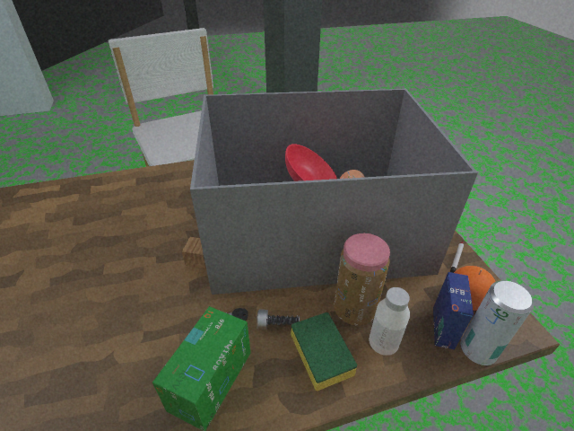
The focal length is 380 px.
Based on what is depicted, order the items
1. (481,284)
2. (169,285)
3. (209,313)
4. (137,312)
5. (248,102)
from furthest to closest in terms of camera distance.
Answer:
(248,102) → (169,285) → (137,312) → (481,284) → (209,313)

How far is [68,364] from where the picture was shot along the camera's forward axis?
1.809 ft

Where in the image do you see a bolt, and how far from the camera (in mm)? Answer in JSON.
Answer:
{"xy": [272, 320], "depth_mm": 582}

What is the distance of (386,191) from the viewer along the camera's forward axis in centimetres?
53.6

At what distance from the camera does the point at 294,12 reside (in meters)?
2.148

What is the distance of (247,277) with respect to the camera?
0.624 m

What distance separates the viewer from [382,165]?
2.852 ft

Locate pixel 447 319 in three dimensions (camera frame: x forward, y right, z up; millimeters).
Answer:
(525, 224, -145)

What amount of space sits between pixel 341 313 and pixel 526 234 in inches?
70.44

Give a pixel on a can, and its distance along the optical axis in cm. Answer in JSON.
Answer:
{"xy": [496, 321], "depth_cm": 48.1}

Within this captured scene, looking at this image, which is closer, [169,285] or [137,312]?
[137,312]

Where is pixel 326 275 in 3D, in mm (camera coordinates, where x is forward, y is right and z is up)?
(643, 68, -101)

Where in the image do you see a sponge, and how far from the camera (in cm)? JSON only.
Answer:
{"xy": [323, 351], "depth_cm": 53.2}

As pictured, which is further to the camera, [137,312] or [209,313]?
[137,312]

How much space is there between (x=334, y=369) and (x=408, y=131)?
478 millimetres

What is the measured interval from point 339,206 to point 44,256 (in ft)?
1.813

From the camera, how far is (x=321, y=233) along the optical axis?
0.576 m

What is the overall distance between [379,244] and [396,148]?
1.170ft

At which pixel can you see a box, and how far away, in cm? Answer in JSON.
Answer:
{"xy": [452, 311], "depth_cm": 51.0}

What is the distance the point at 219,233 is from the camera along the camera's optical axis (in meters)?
0.554

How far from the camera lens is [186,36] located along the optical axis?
1.729 metres
